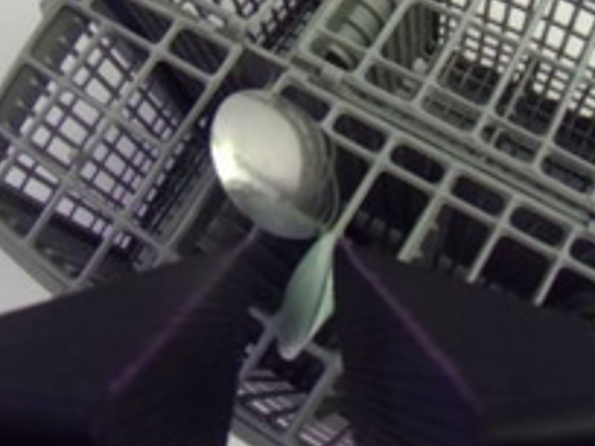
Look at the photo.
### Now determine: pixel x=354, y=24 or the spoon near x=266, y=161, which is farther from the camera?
pixel x=354, y=24

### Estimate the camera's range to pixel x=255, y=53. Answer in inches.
5.5

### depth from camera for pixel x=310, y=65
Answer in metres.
0.139

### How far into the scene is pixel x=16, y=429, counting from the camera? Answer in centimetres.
3.8

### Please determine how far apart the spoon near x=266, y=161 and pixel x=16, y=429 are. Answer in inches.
3.7

